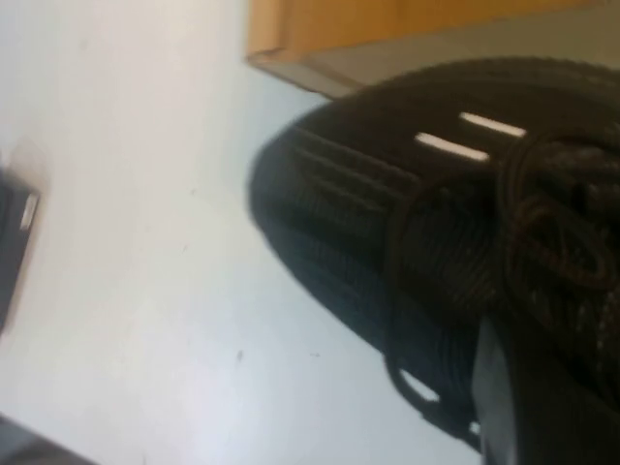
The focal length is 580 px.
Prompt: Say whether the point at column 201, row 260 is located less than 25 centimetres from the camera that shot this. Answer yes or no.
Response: no

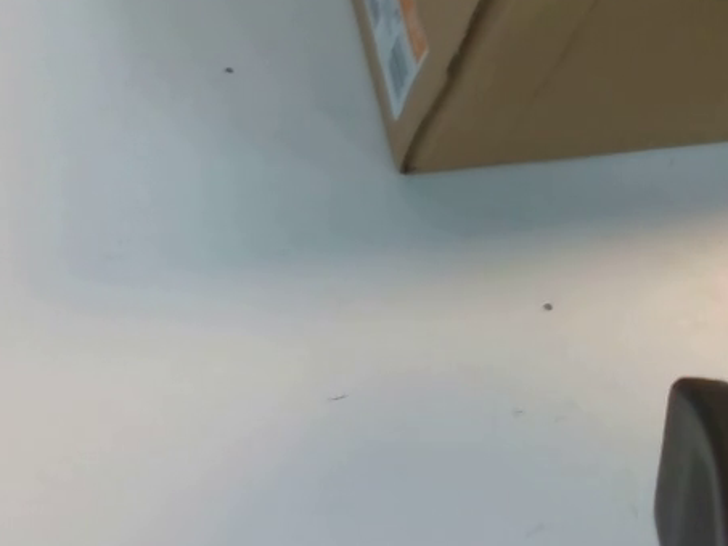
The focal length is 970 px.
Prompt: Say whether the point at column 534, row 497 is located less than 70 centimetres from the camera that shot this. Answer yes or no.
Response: yes

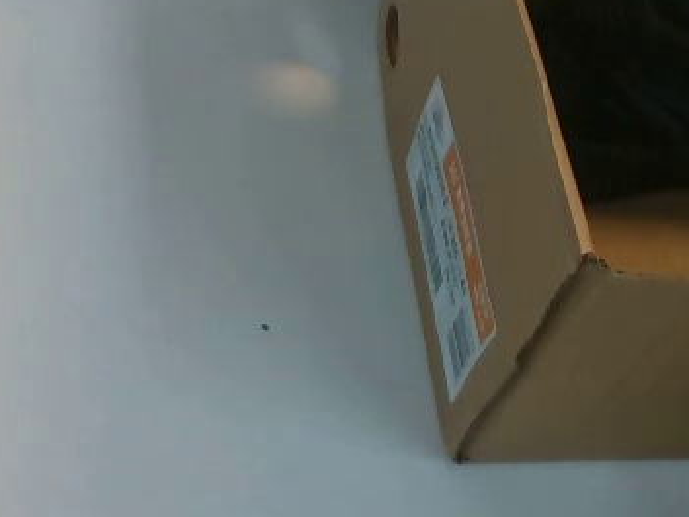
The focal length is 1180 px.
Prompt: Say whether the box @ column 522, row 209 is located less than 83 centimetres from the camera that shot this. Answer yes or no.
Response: yes

